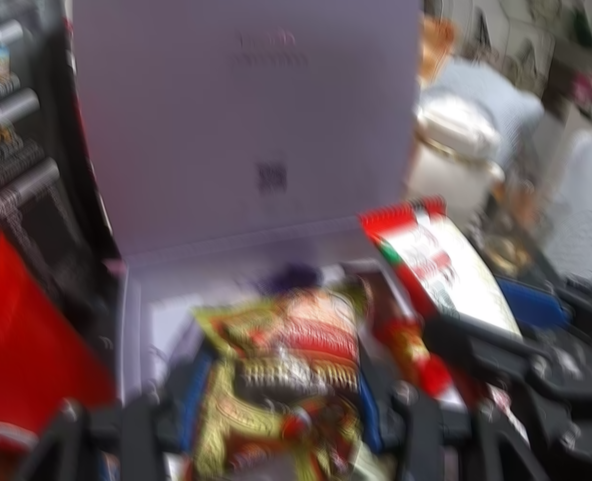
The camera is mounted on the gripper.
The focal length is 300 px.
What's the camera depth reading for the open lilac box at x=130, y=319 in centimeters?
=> Approx. 15.7 cm.
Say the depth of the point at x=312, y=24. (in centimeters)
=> Approx. 13.7 cm.
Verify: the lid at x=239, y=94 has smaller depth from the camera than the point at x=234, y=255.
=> Yes.
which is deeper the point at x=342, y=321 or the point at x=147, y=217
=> The point at x=147, y=217.
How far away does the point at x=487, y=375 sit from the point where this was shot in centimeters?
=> Approx. 7.1 cm.
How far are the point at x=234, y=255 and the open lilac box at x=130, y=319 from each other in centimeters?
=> Approx. 8.7 cm.
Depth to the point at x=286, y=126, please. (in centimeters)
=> Approx. 17.0 cm.
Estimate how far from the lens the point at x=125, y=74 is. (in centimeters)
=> Approx. 12.0 cm.
